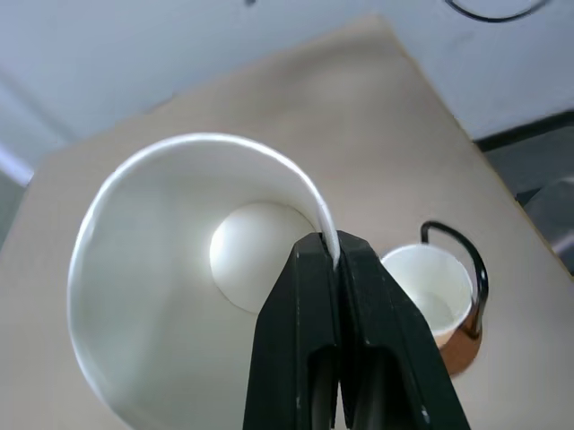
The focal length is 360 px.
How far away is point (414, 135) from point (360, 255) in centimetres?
41.1

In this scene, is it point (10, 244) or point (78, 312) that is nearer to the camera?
point (78, 312)

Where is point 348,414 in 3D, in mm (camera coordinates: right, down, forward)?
(12, 39, 69)

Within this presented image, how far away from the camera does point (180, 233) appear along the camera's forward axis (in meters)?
0.13

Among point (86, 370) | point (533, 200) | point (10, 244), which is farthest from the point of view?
point (10, 244)

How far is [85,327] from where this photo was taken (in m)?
0.08

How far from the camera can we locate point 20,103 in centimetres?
82.6

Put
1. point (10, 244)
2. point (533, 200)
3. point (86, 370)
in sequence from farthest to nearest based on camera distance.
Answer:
point (10, 244)
point (533, 200)
point (86, 370)

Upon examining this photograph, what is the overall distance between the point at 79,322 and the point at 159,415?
0.03 meters

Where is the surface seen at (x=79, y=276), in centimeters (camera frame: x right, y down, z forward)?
(-5.0, 1.4, 8.5)

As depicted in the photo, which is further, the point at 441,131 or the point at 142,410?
the point at 441,131

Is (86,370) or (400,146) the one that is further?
(400,146)

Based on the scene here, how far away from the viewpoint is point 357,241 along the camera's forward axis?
3.22 inches

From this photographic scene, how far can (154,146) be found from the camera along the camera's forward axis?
0.08 m

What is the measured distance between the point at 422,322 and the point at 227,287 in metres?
0.10

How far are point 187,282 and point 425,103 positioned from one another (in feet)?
1.42

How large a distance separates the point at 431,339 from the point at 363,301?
13 mm

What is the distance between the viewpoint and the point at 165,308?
0.396 feet

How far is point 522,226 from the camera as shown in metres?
0.34

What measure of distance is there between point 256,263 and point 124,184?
6.8 centimetres

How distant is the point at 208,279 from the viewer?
147 millimetres

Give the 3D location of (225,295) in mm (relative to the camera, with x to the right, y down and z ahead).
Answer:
(-26, 33, 147)

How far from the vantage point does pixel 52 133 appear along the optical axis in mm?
872
